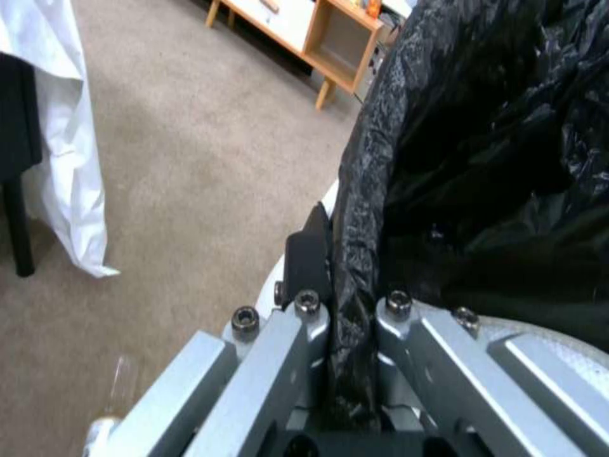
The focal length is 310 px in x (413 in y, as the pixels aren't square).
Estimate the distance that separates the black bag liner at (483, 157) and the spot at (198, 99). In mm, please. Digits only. 1153
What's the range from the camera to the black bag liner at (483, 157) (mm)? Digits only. 189
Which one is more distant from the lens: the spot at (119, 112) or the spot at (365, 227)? spot at (119, 112)
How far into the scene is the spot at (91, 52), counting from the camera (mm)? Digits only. 1056
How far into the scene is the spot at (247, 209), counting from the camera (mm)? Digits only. 925
